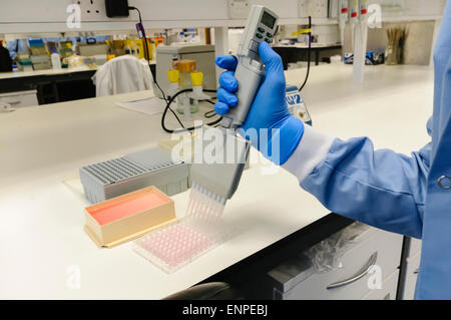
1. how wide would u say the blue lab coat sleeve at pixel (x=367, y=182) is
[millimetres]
I'd say 155 mm.
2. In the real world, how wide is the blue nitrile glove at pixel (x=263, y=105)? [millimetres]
About 96 mm.
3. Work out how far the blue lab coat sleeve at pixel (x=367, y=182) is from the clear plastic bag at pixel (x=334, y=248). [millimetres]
It's about 197 mm.
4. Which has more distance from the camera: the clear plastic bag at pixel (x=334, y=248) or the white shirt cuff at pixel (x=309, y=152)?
I'd go with the clear plastic bag.
